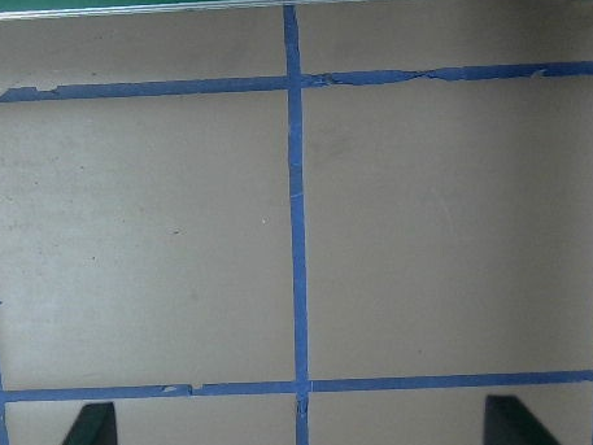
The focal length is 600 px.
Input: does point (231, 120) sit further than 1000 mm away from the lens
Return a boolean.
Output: False
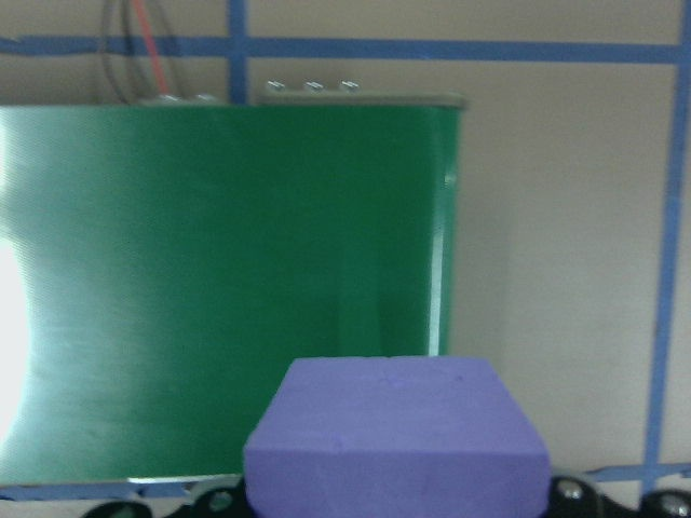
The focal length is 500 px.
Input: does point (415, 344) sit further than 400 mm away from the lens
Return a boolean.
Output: False
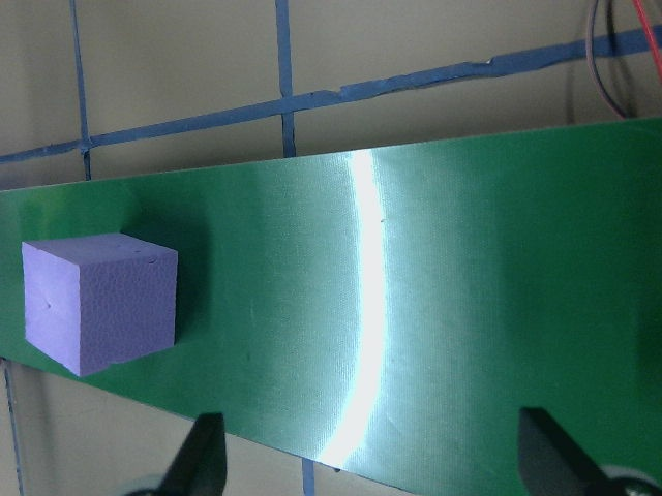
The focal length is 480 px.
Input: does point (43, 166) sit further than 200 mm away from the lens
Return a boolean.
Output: True
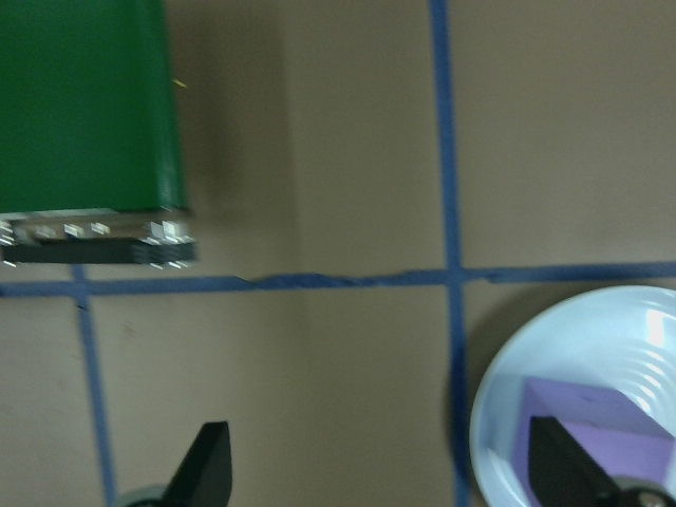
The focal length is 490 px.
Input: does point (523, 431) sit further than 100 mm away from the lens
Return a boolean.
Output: True
